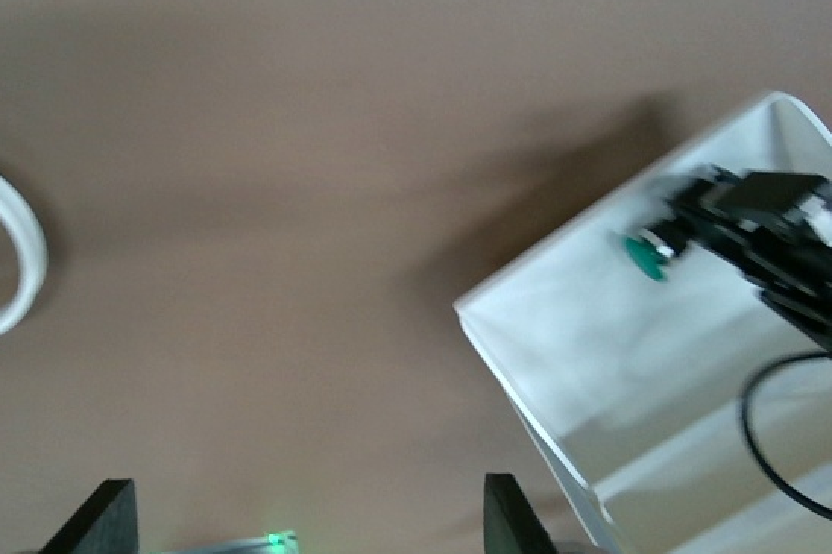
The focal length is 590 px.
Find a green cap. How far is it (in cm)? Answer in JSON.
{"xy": [646, 258], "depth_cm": 42.2}
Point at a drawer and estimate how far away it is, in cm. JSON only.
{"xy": [589, 336], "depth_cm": 48.7}
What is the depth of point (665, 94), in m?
0.45
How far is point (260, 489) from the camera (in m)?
0.60
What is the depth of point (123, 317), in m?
0.47
